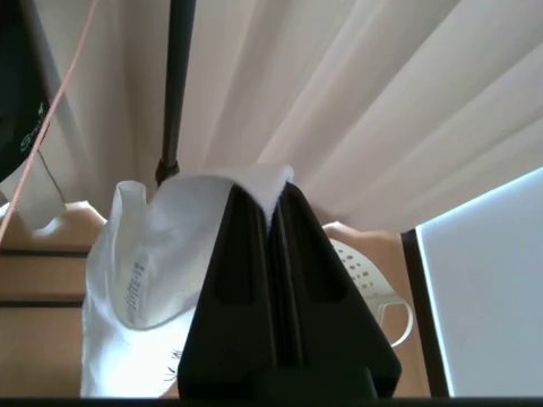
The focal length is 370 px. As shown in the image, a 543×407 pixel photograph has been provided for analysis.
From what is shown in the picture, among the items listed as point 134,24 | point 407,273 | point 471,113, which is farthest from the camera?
point 407,273

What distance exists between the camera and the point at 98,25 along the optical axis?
22.47 inches

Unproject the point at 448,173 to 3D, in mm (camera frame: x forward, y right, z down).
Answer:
(1132, 519, -89)

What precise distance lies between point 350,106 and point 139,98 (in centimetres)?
45.5

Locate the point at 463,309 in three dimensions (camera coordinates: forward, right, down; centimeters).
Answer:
(137.2, 68.1, 37.9)

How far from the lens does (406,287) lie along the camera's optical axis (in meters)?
1.58

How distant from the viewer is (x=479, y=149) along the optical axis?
39.79 inches

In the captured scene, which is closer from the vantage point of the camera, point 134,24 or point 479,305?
point 134,24

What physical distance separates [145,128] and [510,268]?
117.0cm

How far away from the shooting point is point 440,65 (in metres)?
0.70

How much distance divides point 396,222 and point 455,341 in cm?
48.2

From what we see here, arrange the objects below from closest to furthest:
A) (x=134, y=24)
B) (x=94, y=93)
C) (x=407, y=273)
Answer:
(x=134, y=24), (x=94, y=93), (x=407, y=273)

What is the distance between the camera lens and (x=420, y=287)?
1568 mm

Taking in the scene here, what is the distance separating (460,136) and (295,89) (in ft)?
1.52

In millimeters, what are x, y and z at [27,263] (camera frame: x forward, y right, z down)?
(1158, -821, 204)

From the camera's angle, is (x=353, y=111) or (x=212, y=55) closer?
(x=212, y=55)

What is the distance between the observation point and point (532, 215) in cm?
116.0

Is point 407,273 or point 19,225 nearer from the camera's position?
point 19,225

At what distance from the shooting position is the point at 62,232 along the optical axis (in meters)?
1.24

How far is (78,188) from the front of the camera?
3.649ft

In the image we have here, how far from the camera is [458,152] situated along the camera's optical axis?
101.8cm

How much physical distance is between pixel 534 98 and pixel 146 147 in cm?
88.9

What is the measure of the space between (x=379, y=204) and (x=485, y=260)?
0.39m
